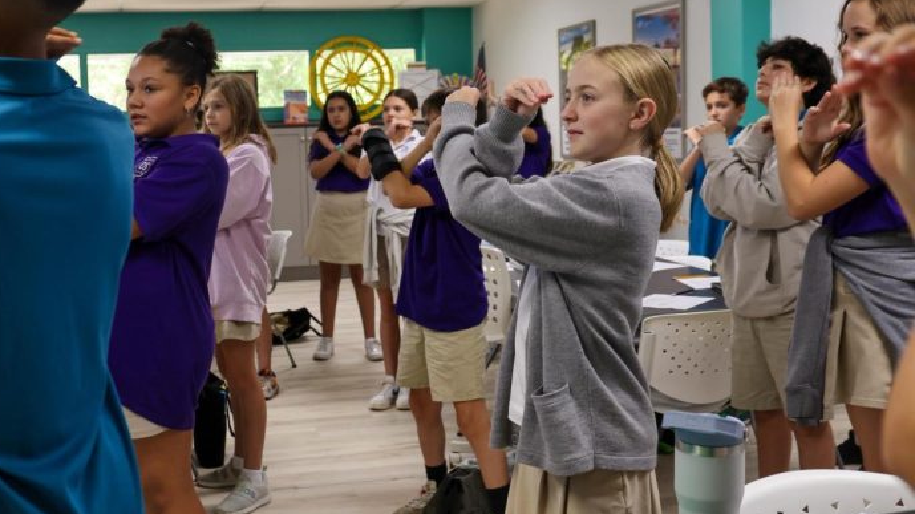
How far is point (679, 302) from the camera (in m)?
3.465
